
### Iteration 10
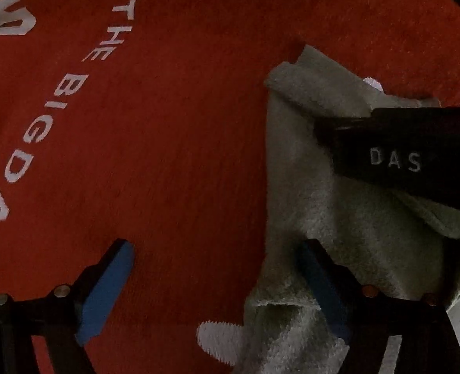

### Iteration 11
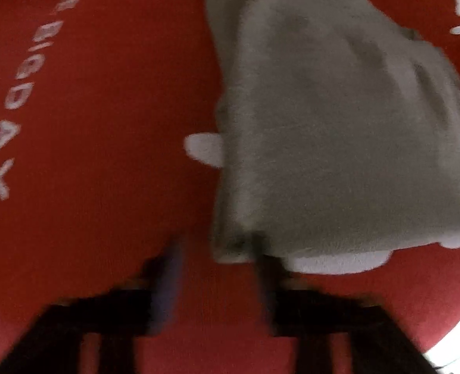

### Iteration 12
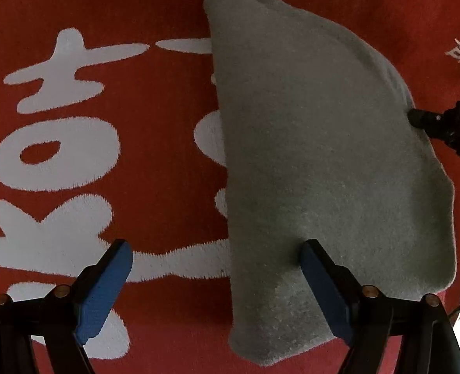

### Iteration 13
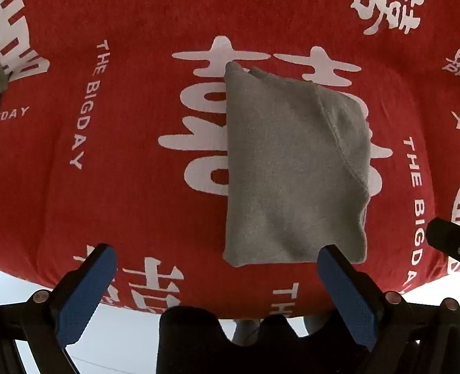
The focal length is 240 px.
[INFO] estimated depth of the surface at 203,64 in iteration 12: 7 inches
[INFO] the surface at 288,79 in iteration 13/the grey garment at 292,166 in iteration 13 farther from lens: The surface at 288,79 in iteration 13
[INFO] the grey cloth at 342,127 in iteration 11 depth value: 6 inches
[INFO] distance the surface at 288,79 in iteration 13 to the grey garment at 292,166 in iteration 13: 6 inches
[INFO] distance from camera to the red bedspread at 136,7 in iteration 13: 12 inches
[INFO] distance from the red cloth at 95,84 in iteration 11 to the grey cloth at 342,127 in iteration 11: 7 inches
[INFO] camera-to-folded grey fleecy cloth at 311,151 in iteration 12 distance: 5 inches
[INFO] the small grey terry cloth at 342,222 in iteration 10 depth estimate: 5 inches
